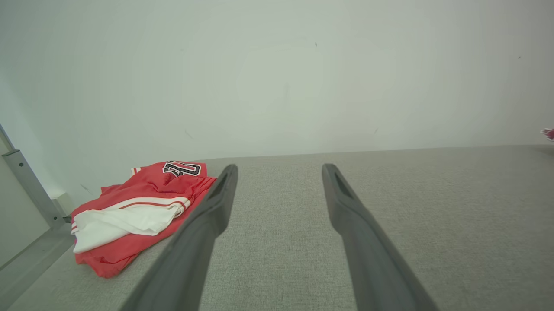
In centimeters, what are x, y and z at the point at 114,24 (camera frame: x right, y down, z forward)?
(-43.8, -37.9, 54.1)

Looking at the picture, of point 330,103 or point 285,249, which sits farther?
point 330,103

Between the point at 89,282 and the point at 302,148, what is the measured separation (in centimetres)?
55.6

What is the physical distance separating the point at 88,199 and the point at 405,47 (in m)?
1.16

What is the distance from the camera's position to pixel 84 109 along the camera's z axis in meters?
0.63

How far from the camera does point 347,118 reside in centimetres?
62.1

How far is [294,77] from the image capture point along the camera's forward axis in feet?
1.91

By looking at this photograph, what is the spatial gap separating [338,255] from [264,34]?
0.55 metres

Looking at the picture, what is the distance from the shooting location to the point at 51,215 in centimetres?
70.9

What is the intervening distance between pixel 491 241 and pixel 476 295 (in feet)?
0.27

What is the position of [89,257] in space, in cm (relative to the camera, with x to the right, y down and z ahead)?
(-22.2, 11.1, 23.8)

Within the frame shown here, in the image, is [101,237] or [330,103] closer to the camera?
[101,237]

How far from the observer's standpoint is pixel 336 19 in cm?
52.5

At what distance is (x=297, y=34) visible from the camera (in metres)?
0.54

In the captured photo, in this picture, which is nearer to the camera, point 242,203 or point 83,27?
point 242,203

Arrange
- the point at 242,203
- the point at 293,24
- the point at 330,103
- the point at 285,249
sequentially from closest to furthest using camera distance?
the point at 285,249, the point at 242,203, the point at 293,24, the point at 330,103

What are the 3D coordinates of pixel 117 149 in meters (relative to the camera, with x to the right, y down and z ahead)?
(-0.527, -0.050, 0.683)

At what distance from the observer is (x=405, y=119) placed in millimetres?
616

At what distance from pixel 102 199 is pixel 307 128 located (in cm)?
50.9

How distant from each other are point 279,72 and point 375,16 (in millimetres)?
279

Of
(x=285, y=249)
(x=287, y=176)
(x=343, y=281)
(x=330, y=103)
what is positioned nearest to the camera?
(x=343, y=281)

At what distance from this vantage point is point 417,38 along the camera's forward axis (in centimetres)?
53.3

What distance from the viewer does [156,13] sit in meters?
0.53
